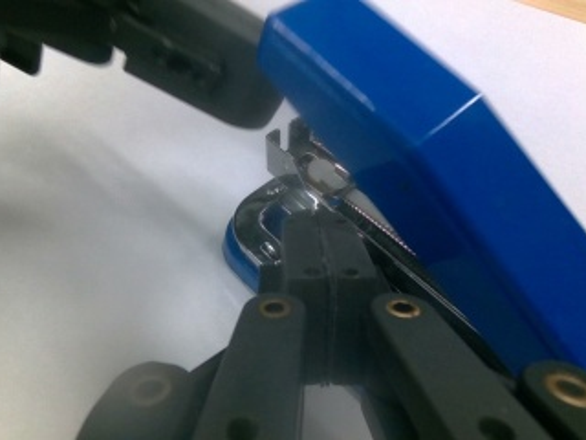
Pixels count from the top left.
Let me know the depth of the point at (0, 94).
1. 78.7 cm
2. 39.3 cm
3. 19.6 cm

3

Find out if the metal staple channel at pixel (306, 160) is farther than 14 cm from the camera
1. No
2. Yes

1

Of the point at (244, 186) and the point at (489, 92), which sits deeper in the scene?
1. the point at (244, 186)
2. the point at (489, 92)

2

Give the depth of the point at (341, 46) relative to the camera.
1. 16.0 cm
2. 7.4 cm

2

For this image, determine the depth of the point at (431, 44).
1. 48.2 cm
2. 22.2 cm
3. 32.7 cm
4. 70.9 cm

2

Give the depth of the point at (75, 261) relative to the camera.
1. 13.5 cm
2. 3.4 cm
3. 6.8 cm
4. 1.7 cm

1

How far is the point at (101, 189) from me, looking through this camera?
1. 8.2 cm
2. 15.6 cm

2

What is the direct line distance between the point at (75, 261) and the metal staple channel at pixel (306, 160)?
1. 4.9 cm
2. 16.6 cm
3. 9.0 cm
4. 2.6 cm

3

